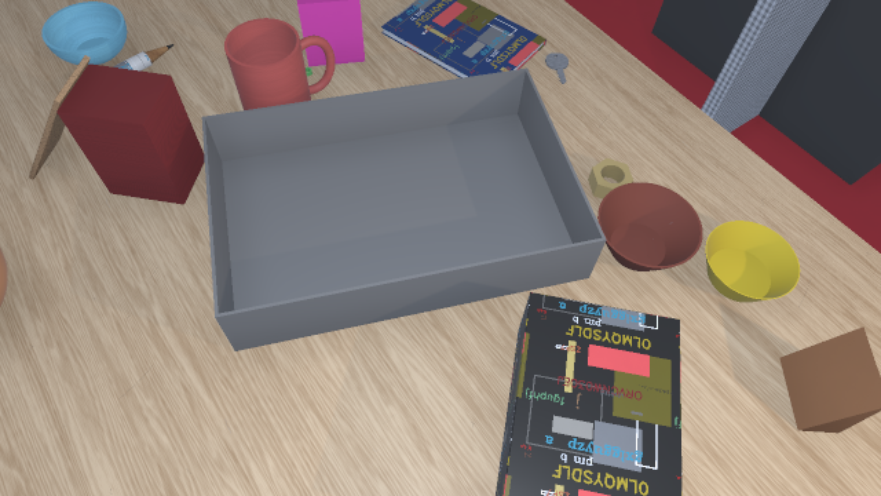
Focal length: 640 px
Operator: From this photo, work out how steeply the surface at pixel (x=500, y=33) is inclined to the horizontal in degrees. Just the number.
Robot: 0
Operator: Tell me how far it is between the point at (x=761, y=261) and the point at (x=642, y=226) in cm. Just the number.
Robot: 11.9
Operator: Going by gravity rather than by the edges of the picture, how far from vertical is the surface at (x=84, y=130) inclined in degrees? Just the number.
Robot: 0
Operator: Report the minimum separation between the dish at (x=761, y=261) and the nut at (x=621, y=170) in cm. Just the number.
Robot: 9.3
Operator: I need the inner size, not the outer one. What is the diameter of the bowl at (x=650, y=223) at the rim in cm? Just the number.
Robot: 9.4
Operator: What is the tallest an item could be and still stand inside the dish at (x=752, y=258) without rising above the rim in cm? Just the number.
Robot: 2.9
